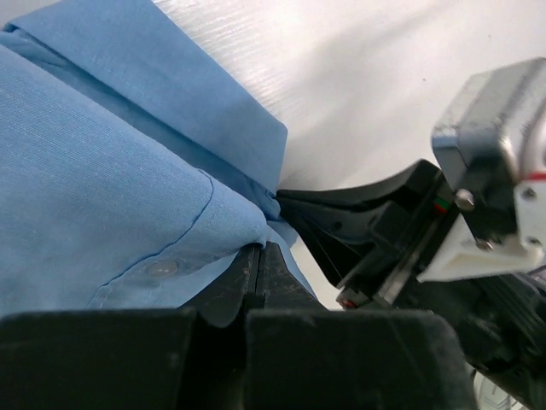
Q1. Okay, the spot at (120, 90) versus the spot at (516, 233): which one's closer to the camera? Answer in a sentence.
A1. Checking the spot at (120, 90) against the spot at (516, 233), the one with less depth is the spot at (516, 233).

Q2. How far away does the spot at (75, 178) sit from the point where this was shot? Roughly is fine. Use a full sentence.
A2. The distance from the camera to the spot at (75, 178) comes out to 5 inches.

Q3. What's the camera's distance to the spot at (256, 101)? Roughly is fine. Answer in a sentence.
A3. In this image, the depth of the spot at (256, 101) is roughly 8 inches.

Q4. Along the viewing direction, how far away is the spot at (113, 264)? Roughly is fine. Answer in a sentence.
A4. From the lens, the spot at (113, 264) is about 6 inches away.

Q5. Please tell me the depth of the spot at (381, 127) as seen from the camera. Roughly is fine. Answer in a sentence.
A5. The spot at (381, 127) appears at a camera distance of 11 inches.

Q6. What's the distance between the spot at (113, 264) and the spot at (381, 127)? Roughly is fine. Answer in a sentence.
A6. The spot at (381, 127) lies at a distance from the spot at (113, 264) of about 9 inches.

